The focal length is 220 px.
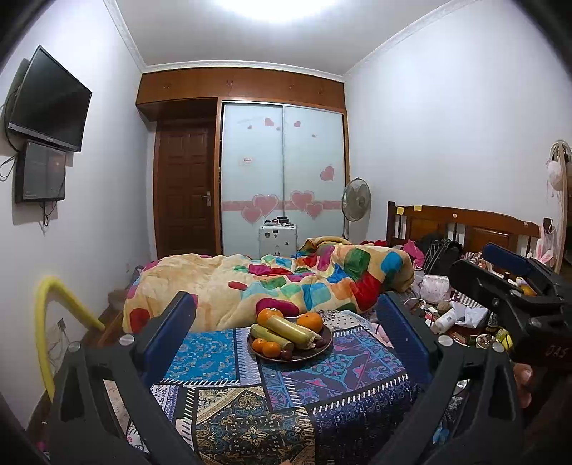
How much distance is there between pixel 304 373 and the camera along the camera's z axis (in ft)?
1.184

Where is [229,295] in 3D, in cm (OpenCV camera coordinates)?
(-21.8, 24.6, 79.4)

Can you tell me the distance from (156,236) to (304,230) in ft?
6.461

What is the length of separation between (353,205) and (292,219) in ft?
2.336

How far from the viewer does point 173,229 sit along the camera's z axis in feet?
8.737

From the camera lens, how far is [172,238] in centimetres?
267.0

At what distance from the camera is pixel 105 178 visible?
139.3cm

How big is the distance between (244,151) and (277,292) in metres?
1.802

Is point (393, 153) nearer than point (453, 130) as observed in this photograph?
No

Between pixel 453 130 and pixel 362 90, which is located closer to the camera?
pixel 453 130

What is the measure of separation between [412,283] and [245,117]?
7.325 ft

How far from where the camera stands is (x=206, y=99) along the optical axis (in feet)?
6.613

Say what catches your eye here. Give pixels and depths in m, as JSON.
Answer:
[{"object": "plate", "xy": [323, 348], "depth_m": 0.408}]

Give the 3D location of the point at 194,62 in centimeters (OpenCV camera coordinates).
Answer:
(-107.3, -194.6, 182.6)

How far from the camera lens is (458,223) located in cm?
114.5

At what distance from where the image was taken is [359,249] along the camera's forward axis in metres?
1.006

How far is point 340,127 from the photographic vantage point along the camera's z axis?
2.456 m

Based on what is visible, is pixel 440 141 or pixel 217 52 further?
pixel 217 52
